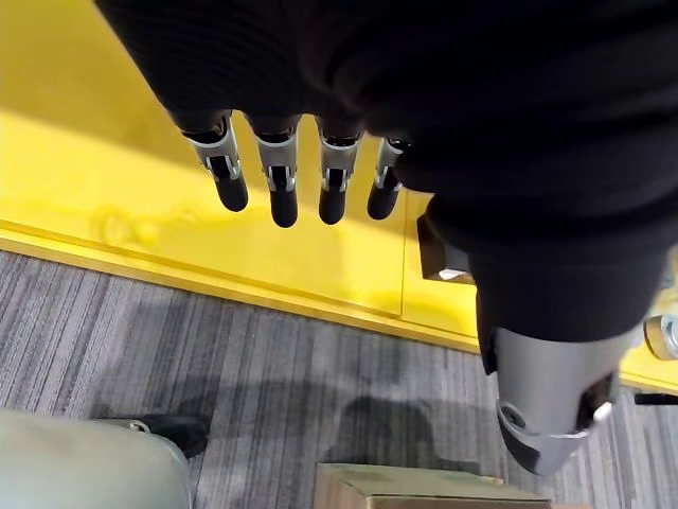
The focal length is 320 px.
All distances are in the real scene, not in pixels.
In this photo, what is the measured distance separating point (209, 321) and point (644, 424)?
113.9 centimetres

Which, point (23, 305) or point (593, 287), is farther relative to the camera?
point (23, 305)

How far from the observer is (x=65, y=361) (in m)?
0.46

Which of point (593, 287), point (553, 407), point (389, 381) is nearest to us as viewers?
point (593, 287)

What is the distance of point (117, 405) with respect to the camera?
467 millimetres

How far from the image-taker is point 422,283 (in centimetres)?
47.2

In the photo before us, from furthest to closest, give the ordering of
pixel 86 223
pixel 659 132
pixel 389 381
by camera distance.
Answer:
pixel 389 381, pixel 86 223, pixel 659 132

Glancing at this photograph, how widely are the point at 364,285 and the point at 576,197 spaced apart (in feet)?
1.22

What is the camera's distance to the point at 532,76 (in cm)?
5.7

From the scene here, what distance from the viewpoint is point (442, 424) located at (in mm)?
647

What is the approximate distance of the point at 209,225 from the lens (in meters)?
0.39

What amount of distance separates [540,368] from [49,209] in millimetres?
441

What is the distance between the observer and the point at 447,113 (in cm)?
6.7

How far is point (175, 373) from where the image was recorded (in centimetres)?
50.7

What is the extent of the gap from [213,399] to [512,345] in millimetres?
521

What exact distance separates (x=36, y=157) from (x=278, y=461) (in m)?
0.52

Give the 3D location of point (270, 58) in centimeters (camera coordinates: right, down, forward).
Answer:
(-1.5, -4.0, 6.2)

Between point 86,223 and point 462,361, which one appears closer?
point 86,223

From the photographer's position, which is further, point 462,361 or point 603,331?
point 462,361

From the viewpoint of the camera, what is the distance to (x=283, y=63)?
63 mm

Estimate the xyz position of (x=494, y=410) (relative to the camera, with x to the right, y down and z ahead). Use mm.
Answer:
(320, 315, 700)

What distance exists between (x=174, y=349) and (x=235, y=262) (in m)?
0.24

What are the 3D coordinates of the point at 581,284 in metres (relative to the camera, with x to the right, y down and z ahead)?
(0.056, 0.005, 0.078)
